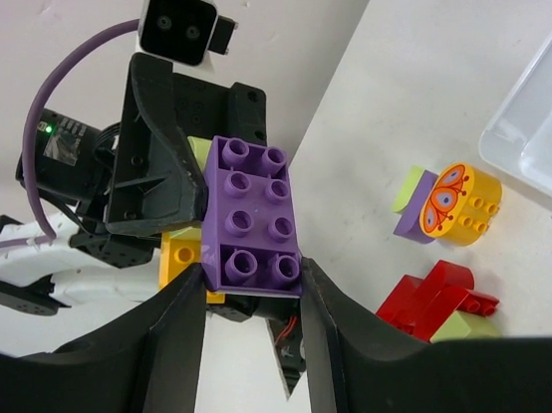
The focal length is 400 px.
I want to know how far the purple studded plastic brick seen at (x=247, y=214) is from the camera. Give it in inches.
approximately 5.2 inches

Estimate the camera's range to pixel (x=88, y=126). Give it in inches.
approximately 11.3 inches

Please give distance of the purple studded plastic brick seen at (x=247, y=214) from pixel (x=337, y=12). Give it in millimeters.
approximately 649 millimeters

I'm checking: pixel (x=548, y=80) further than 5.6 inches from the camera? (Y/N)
Y

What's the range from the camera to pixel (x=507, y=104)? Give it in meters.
approximately 0.271 meters

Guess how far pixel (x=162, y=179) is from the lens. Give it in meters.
approximately 0.185 meters

